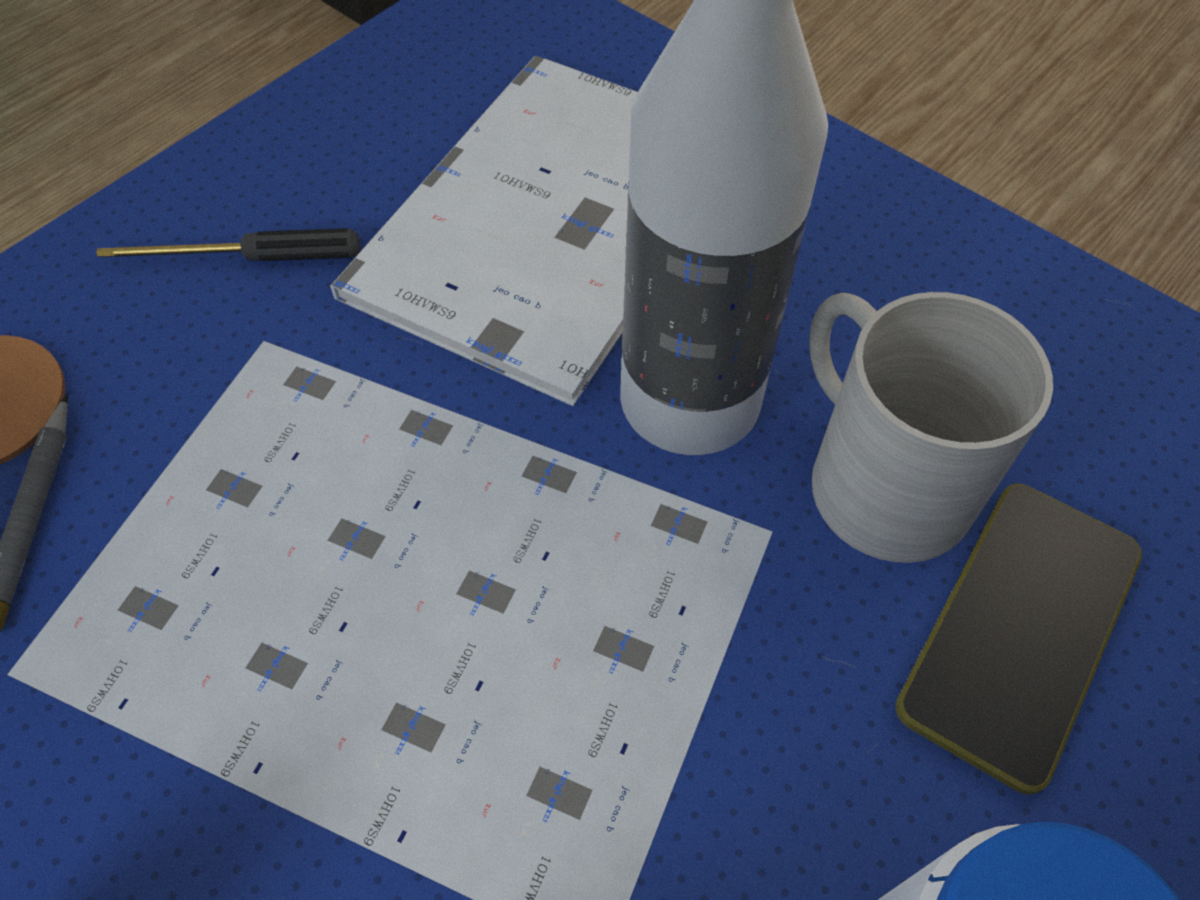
- farther from camera (the screwdriver at (263, 246) vs the mug at (937, 392)): screwdriver
- nearer to lens (the phone at (1020, 638) / point (222, 76)): phone at (1020, 638)
- point (305, 21) distance from lens (metres): 1.94
- farther from viewpoint point (727, 72) vs point (735, 353): point (735, 353)
